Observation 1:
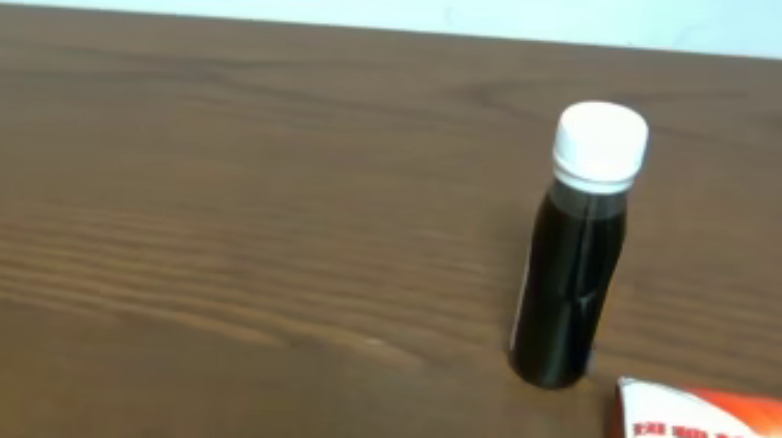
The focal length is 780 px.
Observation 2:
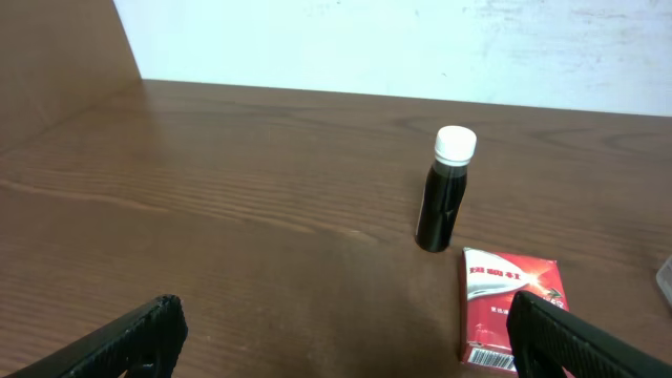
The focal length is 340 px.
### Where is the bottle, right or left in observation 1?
right

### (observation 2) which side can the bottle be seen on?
right

